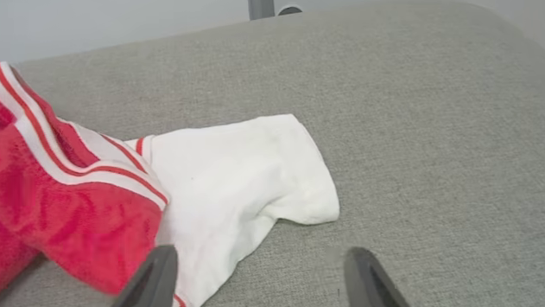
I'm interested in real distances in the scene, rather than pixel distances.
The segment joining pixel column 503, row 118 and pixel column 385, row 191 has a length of 0.109 m.
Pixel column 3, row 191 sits 0.191 m from the camera.
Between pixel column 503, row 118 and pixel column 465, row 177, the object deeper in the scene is pixel column 503, row 118.
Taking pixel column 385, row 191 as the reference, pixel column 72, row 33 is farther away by 0.335 m.
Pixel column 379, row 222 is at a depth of 0.230 m.
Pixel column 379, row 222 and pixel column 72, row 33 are 0.521 m apart.
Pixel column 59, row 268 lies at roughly 0.218 m from the camera.
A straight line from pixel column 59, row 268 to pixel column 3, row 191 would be 0.052 m long.
